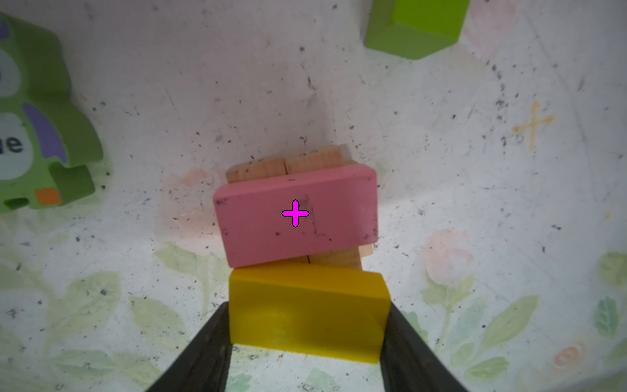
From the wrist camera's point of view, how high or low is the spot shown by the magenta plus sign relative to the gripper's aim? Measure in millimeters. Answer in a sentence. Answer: Seen from the wrist camera, the spot shown by the magenta plus sign sits off the gripper axis vertically, at 43 mm up.
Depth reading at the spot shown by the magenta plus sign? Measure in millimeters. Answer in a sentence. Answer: Seen from the camera, the spot shown by the magenta plus sign lies at a depth of 81 mm.
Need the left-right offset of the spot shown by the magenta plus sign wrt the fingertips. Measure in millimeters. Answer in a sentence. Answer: The lateral move that lines the hand up with the spot shown by the magenta plus sign is 3 mm left.
